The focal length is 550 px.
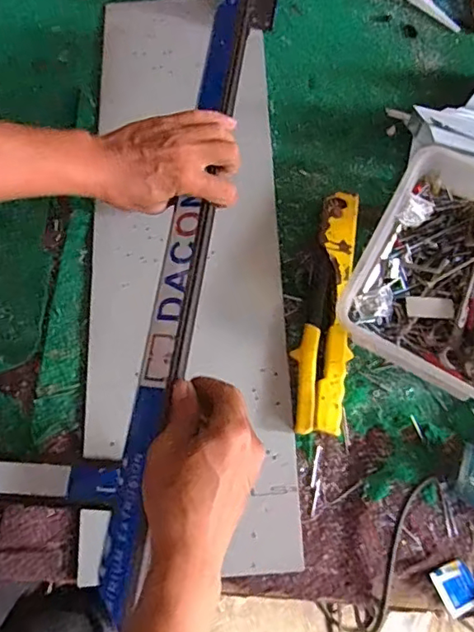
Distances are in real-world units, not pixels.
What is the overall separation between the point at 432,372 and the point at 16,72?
1.940 ft

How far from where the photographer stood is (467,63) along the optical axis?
0.621 m

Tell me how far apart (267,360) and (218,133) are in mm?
226

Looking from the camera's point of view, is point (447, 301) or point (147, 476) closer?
point (147, 476)

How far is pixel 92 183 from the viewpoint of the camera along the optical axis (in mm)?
453

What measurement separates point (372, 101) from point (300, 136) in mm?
101

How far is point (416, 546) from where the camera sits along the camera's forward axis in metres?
0.509

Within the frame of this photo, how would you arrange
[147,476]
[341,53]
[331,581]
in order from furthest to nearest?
1. [341,53]
2. [331,581]
3. [147,476]

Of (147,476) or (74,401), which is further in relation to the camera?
(74,401)

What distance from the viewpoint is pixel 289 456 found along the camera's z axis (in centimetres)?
52.9

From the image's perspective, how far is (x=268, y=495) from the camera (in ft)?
1.717

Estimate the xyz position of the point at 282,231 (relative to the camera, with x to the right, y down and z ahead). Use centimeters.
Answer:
(5.0, -9.2, 58.5)

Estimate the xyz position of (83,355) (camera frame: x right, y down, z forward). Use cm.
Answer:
(-15.5, 3.8, 57.4)

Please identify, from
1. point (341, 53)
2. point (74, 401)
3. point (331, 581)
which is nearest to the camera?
point (331, 581)

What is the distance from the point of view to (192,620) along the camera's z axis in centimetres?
35.8

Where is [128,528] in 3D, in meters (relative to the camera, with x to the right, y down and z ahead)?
(-0.083, 0.162, 0.447)

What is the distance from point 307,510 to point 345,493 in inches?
1.54

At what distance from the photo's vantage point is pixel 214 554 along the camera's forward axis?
381mm

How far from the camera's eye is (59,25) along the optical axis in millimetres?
673

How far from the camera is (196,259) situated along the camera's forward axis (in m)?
0.489

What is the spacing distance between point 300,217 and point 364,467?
0.855 ft

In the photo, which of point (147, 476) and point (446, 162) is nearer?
point (147, 476)

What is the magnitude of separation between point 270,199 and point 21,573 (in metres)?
0.429
